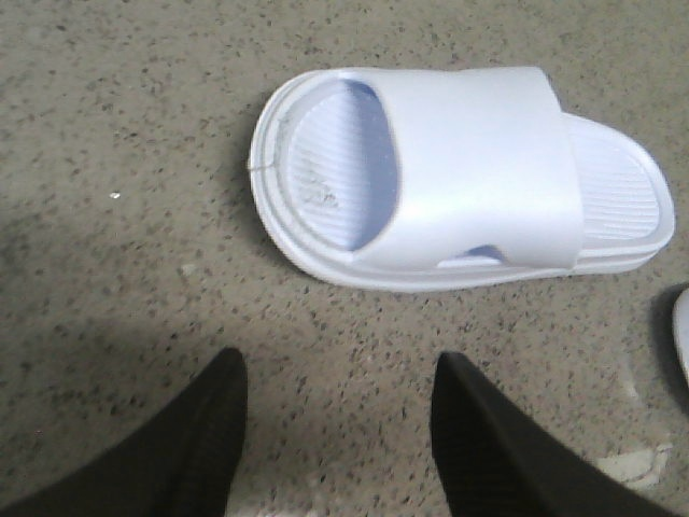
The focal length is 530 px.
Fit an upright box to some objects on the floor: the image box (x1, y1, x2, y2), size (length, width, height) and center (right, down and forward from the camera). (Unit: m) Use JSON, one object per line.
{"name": "white slide sandal", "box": [249, 67, 674, 292], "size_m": [0.229, 0.088, 0.058], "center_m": [0.071, -0.034, 0.237]}

